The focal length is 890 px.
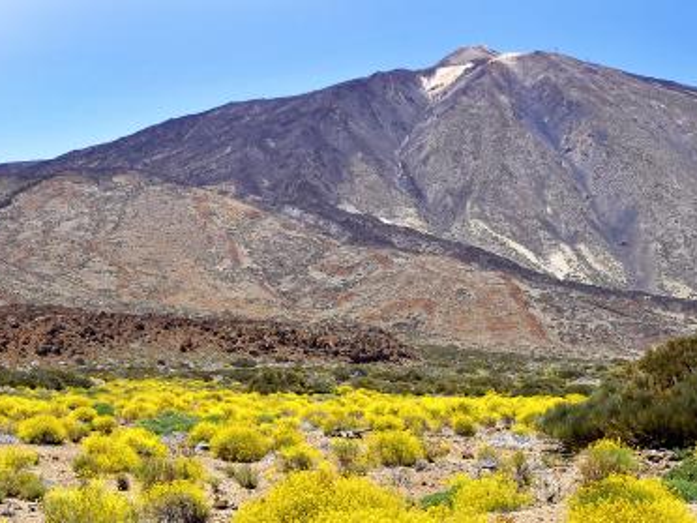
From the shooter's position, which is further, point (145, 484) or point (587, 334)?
point (587, 334)

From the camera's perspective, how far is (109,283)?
78280 mm

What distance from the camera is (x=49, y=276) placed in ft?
252

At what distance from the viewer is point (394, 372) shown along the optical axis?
149 feet

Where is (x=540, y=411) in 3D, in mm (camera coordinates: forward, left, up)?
(21246, -4466, -3508)

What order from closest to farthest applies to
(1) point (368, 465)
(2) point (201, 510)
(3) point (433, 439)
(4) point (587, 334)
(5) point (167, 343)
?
(2) point (201, 510), (1) point (368, 465), (3) point (433, 439), (5) point (167, 343), (4) point (587, 334)

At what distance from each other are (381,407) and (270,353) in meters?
29.5

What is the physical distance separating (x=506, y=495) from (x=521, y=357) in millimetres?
54580

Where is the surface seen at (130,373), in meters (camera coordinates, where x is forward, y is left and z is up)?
(40.97, 10.24, -5.29)

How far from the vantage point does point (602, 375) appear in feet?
141

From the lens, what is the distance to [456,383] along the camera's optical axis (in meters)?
36.9

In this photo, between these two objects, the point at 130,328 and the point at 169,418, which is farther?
the point at 130,328

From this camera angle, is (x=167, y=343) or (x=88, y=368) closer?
(x=88, y=368)

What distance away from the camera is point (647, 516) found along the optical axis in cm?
766

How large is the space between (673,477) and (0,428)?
13.0 meters

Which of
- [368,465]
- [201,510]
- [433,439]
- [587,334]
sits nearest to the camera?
[201,510]

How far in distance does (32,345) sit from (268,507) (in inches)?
1672

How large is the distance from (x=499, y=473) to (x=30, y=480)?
632cm

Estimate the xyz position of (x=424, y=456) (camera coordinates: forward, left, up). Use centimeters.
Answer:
(1529, -128, -332)

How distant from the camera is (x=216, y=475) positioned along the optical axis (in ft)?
44.3

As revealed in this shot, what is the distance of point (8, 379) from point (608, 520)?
30.0 meters

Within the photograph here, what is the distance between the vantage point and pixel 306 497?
7900mm

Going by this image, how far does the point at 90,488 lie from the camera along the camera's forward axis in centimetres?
945
